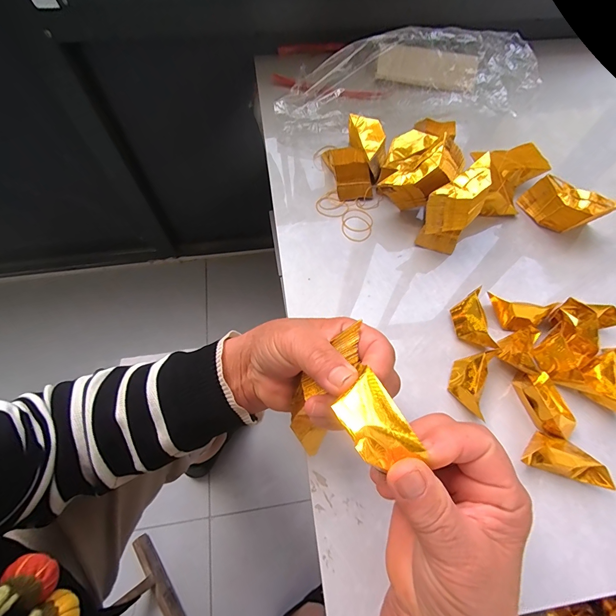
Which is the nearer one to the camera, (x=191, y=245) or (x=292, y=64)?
(x=292, y=64)

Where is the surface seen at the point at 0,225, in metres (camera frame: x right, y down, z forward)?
(-0.817, -0.220, 0.884)

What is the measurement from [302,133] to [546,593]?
0.559 meters

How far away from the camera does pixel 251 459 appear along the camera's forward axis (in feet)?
2.528

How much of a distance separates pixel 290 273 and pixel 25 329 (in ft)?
3.344

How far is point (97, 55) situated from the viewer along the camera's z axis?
517 mm

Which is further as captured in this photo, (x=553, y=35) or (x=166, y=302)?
(x=166, y=302)

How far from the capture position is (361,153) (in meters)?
0.432

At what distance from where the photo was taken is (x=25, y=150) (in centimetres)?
71.6

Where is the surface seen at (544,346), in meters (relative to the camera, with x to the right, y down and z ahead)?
(0.244, 0.039, 0.342)

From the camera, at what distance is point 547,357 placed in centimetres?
33.8

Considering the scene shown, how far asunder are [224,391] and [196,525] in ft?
2.062

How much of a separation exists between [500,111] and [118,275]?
3.290 feet

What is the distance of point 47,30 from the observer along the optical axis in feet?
1.543

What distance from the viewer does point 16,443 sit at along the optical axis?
0.773 ft

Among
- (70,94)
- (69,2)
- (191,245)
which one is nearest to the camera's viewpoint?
(69,2)

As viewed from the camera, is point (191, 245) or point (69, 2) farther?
point (191, 245)

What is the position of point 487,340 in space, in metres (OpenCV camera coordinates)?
(0.180, 0.033, 0.333)

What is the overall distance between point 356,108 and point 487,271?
0.313m

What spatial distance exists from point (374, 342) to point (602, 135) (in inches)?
22.98

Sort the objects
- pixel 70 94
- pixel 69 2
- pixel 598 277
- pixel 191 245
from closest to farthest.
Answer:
pixel 598 277 → pixel 69 2 → pixel 70 94 → pixel 191 245

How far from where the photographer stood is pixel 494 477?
0.170 metres

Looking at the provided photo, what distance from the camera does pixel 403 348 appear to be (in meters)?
0.350
